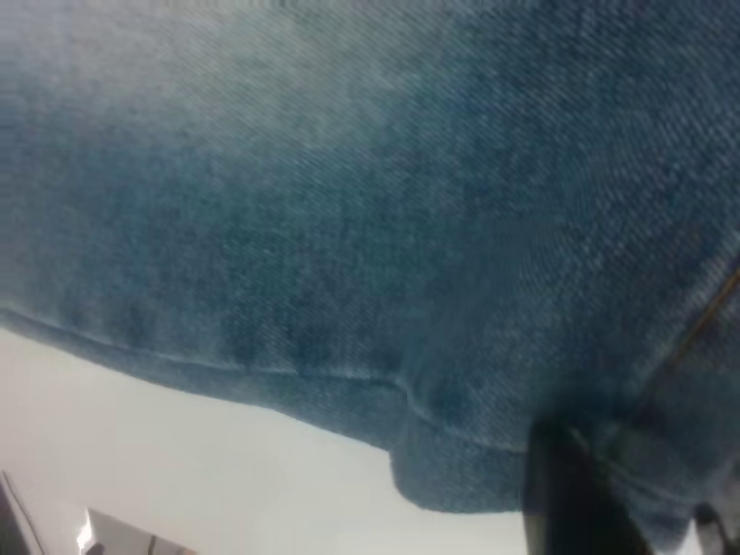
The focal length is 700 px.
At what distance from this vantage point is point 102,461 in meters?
0.221

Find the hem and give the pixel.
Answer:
[463,461]
